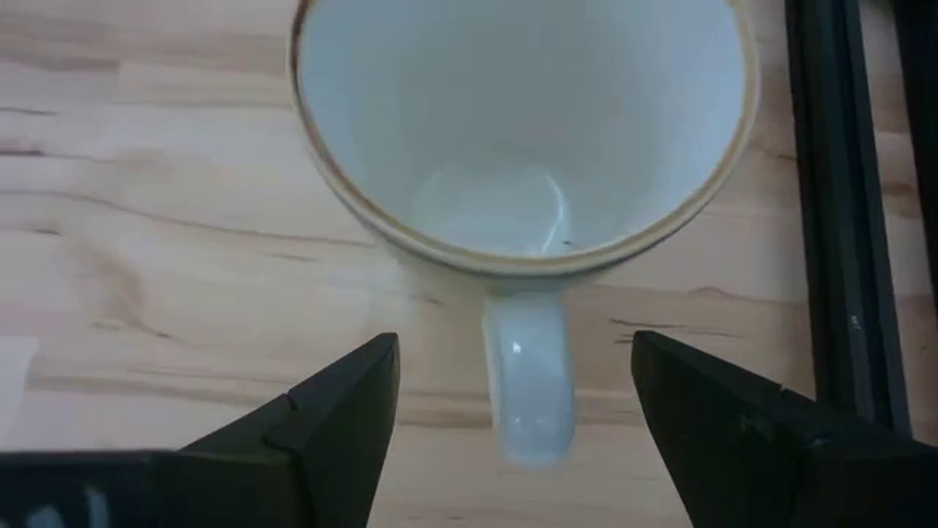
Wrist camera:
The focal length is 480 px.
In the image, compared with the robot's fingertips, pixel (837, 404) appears lower.
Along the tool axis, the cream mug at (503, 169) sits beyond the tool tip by 11.5 centimetres.
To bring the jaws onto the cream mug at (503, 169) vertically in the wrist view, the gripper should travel 2.2 centimetres up.
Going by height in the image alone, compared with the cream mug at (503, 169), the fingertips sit lower.
